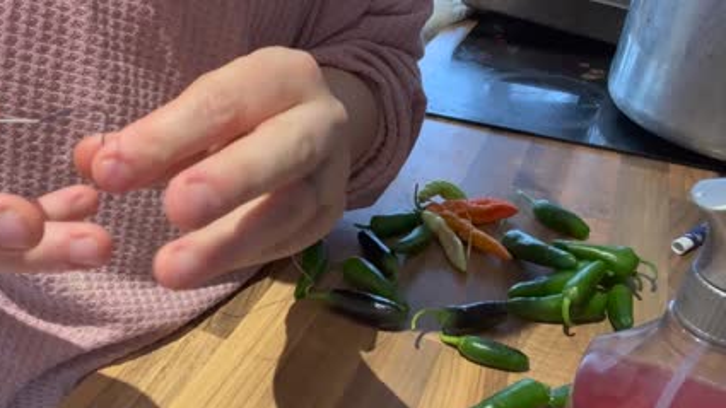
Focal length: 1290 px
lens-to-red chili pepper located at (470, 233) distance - 98 cm
